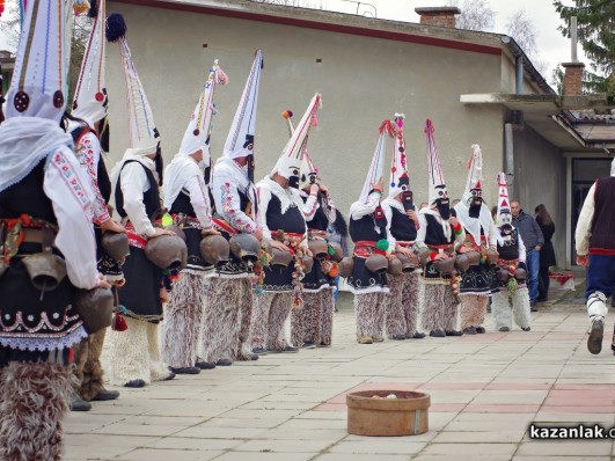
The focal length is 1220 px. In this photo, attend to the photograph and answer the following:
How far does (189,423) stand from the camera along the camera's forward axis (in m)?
8.56

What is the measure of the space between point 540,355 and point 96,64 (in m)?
6.52

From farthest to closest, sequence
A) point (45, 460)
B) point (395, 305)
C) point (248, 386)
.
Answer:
point (395, 305) > point (248, 386) > point (45, 460)

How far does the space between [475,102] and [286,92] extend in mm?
3809

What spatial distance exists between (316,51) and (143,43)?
347 cm

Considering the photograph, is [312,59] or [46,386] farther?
[312,59]

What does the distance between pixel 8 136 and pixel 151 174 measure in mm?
4384

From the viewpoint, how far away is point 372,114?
2349 centimetres

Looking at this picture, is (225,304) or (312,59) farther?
(312,59)

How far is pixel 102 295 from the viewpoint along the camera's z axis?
5994 mm

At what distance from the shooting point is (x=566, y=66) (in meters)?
30.0

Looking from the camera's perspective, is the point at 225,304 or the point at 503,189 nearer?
the point at 225,304

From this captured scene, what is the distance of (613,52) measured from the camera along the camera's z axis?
138ft

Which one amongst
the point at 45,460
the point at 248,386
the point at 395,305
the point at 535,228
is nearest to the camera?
the point at 45,460

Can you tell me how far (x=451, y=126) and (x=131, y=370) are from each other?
1333 cm

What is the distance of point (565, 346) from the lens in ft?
47.5

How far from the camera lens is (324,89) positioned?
23.6 m

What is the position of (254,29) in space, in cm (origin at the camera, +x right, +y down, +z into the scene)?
(-104, -393, 2379)

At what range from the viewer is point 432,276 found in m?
16.5

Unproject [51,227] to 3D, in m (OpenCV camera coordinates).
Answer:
(-1.27, -0.01, 6.03)

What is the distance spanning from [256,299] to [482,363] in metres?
2.69

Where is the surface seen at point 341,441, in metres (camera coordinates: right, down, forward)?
(0.21, 1.34, 7.71)

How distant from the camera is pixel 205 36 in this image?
23894mm
